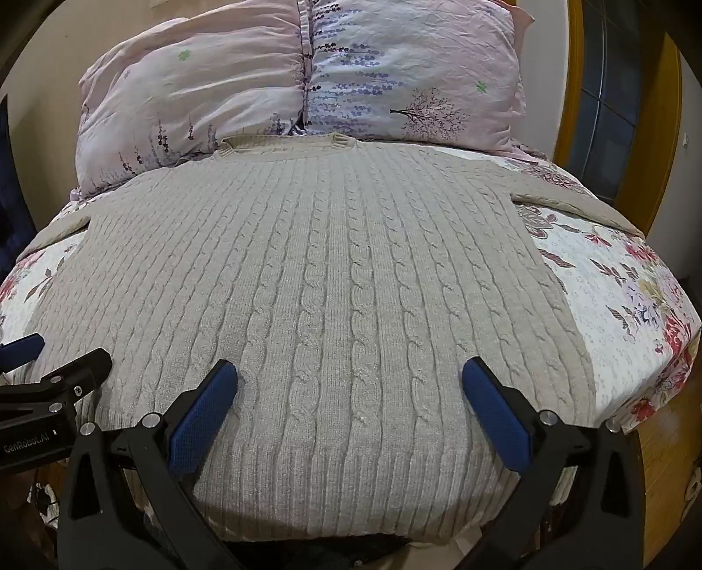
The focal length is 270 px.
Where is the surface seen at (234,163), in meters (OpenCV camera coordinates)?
(-0.155, -0.161, 0.309)

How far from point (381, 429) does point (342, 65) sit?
48.6cm

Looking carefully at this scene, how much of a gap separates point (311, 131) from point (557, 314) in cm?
44.0

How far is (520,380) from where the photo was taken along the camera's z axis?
3.57 inches

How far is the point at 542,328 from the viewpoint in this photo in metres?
0.110

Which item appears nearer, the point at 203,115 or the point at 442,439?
the point at 442,439

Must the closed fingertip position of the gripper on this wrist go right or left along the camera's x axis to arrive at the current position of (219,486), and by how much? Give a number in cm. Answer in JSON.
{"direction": "left", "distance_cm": 4.6}

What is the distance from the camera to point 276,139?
370 mm

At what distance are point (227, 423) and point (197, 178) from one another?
0.969ft

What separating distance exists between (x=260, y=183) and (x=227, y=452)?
0.226 metres

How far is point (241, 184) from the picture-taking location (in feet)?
0.771

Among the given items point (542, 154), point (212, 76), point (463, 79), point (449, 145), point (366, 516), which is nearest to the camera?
point (366, 516)

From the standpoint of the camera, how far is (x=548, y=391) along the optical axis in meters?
0.085

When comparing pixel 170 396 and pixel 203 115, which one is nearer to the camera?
pixel 170 396

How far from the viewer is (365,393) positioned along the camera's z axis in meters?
0.092

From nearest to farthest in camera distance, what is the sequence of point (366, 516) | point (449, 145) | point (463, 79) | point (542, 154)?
1. point (366, 516)
2. point (463, 79)
3. point (449, 145)
4. point (542, 154)

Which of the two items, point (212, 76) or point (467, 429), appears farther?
point (212, 76)

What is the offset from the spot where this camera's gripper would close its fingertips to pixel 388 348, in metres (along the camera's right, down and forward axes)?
(0.014, -0.011, -0.023)

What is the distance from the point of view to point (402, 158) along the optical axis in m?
0.296

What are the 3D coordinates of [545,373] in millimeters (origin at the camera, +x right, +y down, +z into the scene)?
(86, 39, 92)

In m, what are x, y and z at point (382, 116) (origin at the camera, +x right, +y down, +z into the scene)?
(0.053, -0.279, 0.384)

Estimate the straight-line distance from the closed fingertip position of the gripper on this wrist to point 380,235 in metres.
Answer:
0.076

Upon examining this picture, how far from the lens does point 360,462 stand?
0.074 meters

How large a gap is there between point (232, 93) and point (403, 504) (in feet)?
1.643

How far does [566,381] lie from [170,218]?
0.288 m

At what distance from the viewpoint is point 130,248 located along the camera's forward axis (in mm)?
154

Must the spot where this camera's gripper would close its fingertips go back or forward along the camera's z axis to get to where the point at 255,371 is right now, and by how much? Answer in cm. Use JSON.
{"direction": "back", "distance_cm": 3.2}
